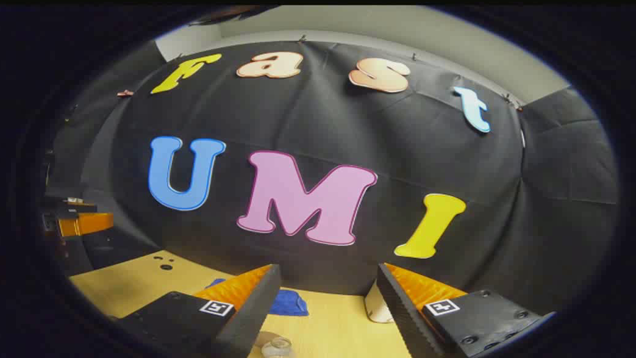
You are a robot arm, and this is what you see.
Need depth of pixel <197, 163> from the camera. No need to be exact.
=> 50 cm
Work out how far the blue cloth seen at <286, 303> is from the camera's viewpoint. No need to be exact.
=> 51 cm
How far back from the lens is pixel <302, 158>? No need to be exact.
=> 49 cm
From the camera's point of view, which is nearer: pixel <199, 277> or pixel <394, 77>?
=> pixel <394, 77>
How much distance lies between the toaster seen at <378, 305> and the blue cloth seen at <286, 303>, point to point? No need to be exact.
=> 33 cm
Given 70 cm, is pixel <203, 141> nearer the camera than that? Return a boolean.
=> true
